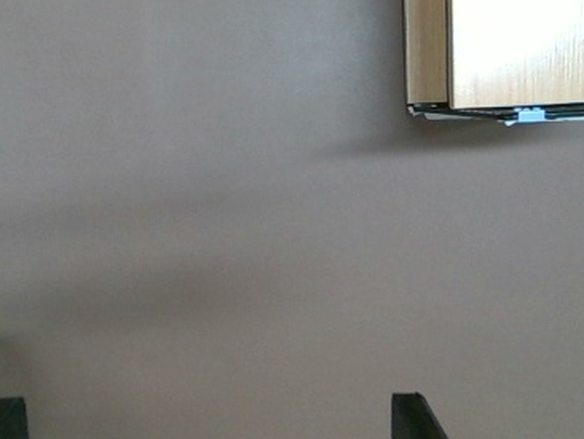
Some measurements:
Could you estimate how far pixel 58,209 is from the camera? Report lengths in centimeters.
61.4 cm
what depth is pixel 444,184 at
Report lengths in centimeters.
62.7 cm
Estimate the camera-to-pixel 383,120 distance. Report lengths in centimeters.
61.2 cm
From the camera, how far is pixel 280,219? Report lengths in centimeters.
62.6 cm
